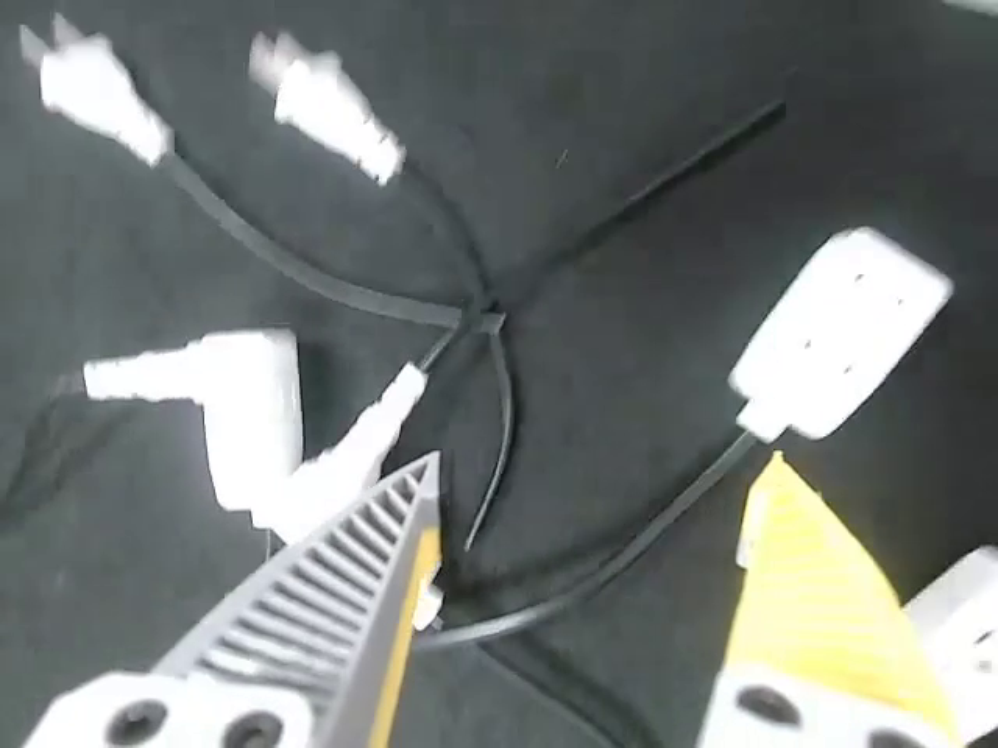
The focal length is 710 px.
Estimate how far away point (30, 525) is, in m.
0.245
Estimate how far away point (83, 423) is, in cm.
24.0
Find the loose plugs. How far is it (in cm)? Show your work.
Location: (329, 112)
Endpoints: (273, 41), (372, 178)
Apparent span = √((372 − 273)² + (178 − 41)²) = 169 px
True span ≈ 5.5 cm
Distance from the camera = focal length × true span / apparent span = 710 × 5.5 / 169 = 23.1 cm
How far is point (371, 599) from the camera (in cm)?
9.3
